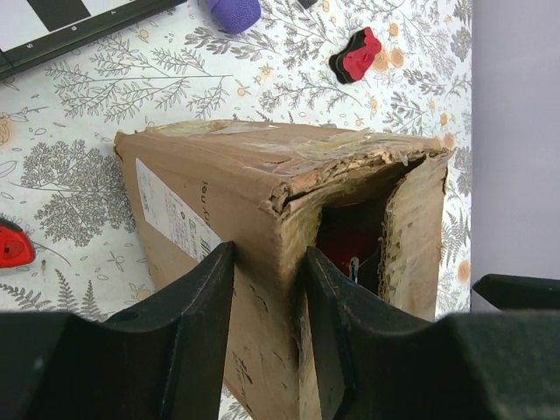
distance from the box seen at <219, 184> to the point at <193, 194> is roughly 31 millimeters
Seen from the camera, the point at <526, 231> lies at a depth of 597 millimeters.
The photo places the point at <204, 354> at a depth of 86 millimeters.
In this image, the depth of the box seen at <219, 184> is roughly 139 millimeters.
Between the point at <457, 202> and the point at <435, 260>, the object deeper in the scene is the point at <457, 202>.
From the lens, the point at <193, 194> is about 166 millimeters away.
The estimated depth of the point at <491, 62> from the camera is 620 millimeters.
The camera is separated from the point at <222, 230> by 150 millimeters.
